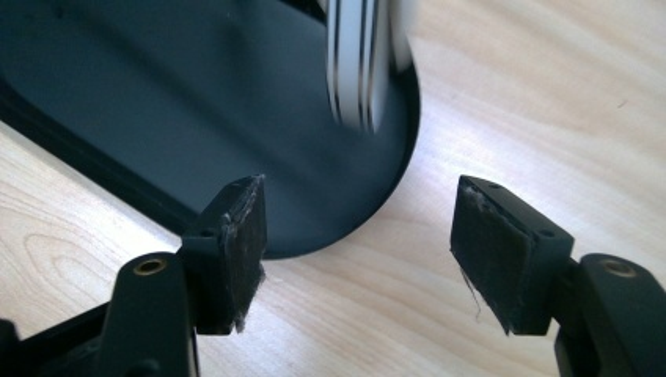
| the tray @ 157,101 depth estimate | 20 cm |
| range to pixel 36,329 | 19 cm |
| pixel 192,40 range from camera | 20 cm |
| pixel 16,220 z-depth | 19 cm |
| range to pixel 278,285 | 18 cm |
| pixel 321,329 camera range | 18 cm |
